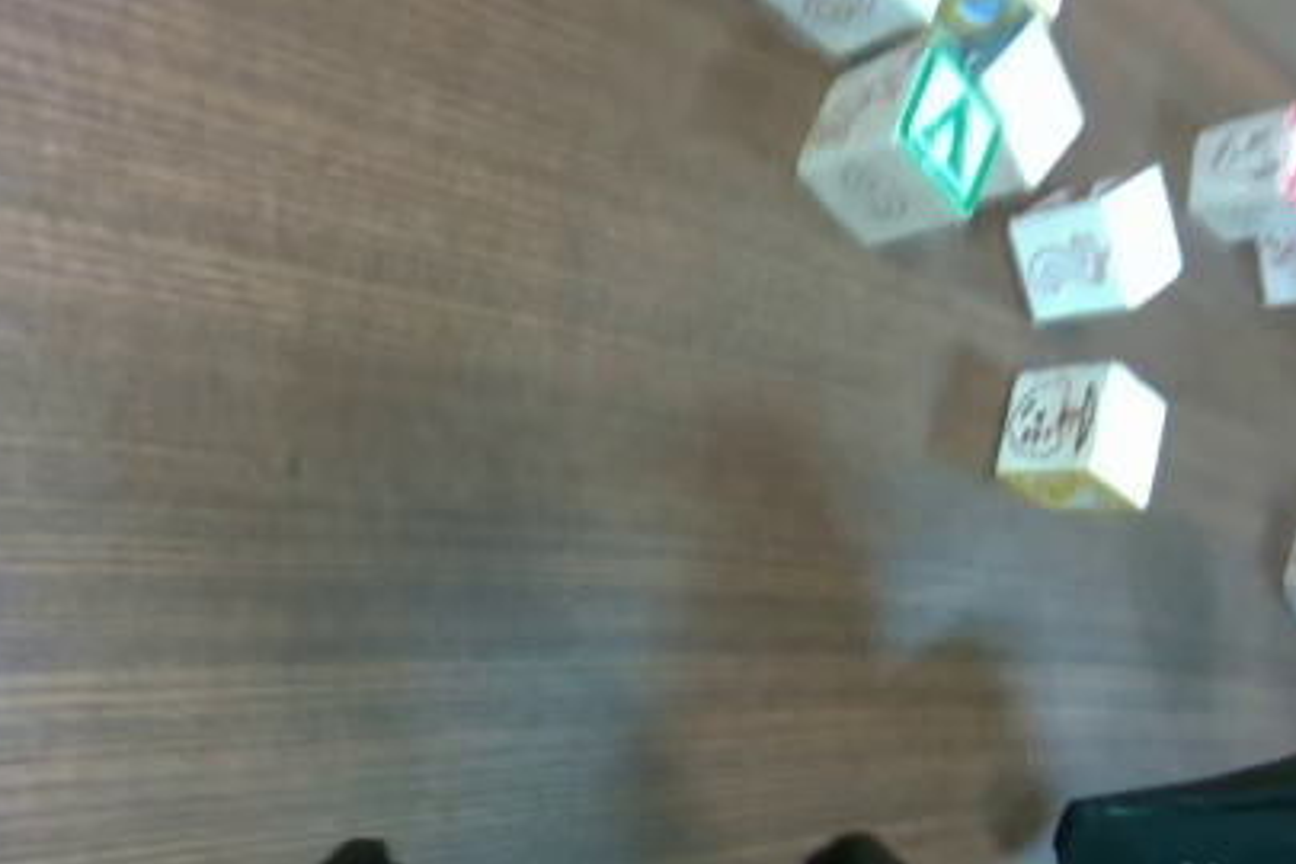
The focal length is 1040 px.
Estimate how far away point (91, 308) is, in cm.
16.1
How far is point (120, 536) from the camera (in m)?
0.163
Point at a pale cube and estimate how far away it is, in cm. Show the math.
Pixel: (1080, 446)
Edge pixels: (1007, 422), (1159, 447)
Apparent size = √((1159 - 1007)² + (447 - 422)²) = 154 px
Physical size ≈ 4.2 cm
Depth = focal length · physical size / apparent size = 1040 · 4.2 / 154 = 28.4 cm
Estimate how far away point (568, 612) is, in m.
0.211
